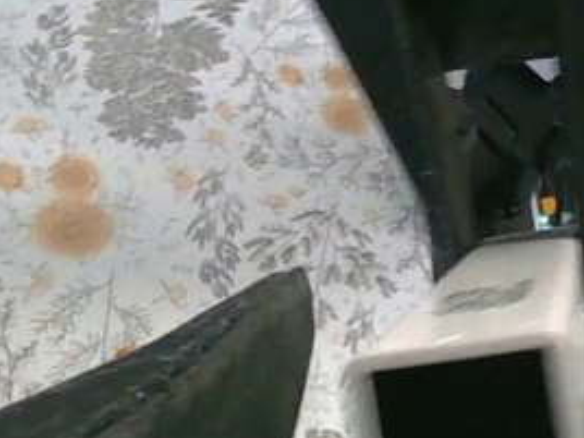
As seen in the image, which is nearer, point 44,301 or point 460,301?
point 460,301

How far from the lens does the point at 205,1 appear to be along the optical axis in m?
0.794

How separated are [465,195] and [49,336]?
0.396m

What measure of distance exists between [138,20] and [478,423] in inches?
27.09

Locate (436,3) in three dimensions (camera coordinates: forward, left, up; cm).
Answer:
(23.8, -3.7, 5.5)

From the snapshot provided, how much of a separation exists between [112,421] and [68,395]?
0.038 ft

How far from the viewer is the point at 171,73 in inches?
29.13

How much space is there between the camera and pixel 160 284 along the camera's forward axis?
62.7 cm

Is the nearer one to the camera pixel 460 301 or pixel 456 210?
pixel 460 301

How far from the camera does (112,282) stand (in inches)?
24.51

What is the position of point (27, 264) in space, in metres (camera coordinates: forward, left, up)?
(0.620, 0.151, -0.026)

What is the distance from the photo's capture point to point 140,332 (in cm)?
60.5

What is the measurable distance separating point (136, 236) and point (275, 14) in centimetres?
25.3

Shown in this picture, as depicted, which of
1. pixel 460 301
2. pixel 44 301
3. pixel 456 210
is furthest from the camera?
pixel 44 301

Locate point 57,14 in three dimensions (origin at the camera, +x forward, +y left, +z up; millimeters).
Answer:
(752, 166, 153)

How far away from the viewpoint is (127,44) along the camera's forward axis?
29.46 inches

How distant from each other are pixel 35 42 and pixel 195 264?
0.217 metres

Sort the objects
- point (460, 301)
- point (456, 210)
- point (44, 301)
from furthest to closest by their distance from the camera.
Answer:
point (44, 301), point (456, 210), point (460, 301)

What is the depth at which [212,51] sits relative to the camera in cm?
76.1

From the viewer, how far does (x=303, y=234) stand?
66.9 cm

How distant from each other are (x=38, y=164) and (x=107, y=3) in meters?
0.169

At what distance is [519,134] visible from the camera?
617 millimetres
